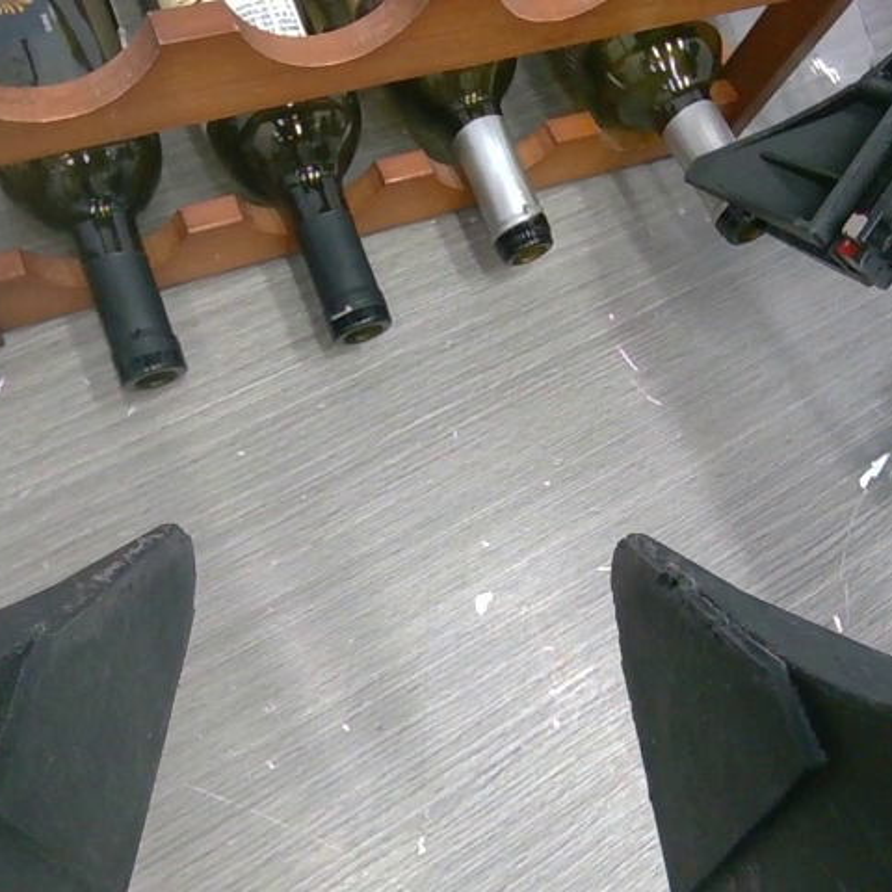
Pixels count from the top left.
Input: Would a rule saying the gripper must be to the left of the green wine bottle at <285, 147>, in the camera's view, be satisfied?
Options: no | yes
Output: no
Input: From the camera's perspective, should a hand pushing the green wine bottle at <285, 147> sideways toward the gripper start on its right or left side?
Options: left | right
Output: left
